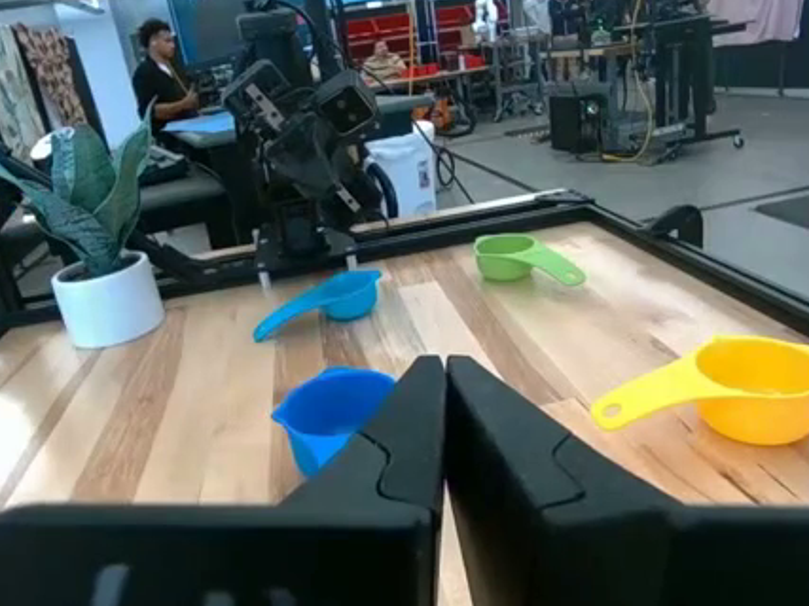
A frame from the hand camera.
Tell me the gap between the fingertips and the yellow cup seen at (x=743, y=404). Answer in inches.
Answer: About 12.1 in.
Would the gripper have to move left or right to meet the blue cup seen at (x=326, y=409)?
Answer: Left.
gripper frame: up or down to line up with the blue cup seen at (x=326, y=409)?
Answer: Down.
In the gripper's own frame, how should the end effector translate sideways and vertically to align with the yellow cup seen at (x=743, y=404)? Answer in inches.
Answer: 7.5 in right and 5.2 in down.
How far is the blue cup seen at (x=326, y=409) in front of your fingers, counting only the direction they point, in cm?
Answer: About 23.2 cm.
